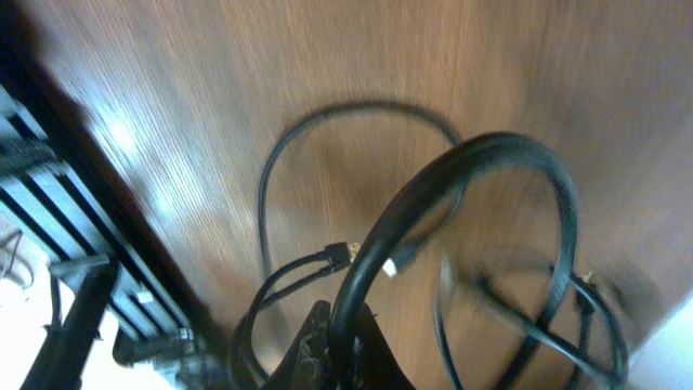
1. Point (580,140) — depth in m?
0.31m
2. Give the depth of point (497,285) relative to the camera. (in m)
0.45m
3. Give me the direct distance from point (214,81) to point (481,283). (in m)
0.38m
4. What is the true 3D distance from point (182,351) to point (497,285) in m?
0.38m
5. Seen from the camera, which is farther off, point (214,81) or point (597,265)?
point (597,265)
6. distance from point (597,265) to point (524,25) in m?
0.38m
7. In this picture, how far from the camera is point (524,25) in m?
0.23m
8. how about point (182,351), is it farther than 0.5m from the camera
no
